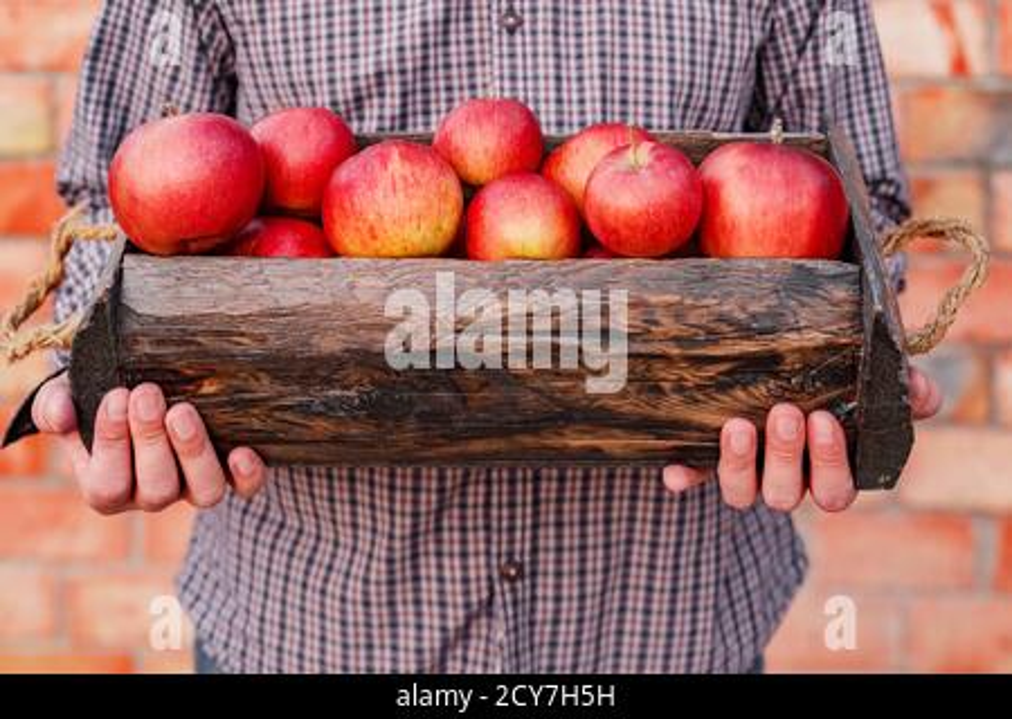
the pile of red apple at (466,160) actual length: 380 mm
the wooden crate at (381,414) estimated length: 406 mm
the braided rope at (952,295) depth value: 993 mm
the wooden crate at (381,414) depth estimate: 936 mm
